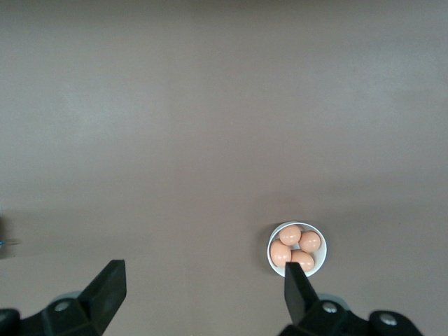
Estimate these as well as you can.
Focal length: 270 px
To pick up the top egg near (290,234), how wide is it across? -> approx. 4.4 cm
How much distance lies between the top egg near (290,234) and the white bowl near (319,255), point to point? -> approx. 8.3 cm
